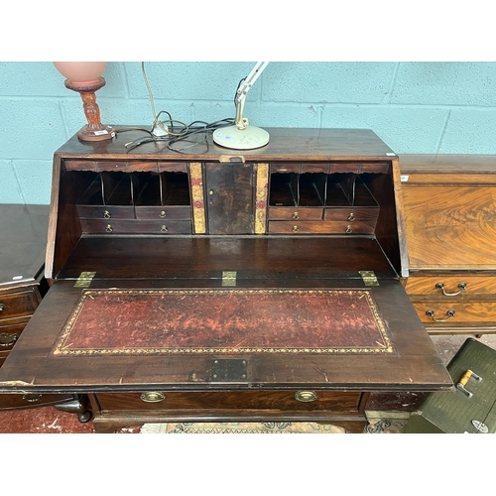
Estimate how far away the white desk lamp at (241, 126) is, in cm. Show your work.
Endpoints: (258, 61), (259, 148)
Physical size ≈ 31.8 cm
Size in pixels = √((259 - 258)² + (148 - 61)²) = 87 px
Focal length ≈ 380 px
Depth = focal length · physical size / size in pixels = 380 · 31.8 / 87 = 138.9 cm
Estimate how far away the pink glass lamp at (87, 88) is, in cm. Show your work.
Endpoints: (79, 61), (90, 142)
Physical size ≈ 29.1 cm
Size in pixels = √((90 - 79)² + (142 - 61)²) = 82 px
Depth = focal length · physical size / size in pixels = 380 · 29.1 / 82 = 134.9 cm
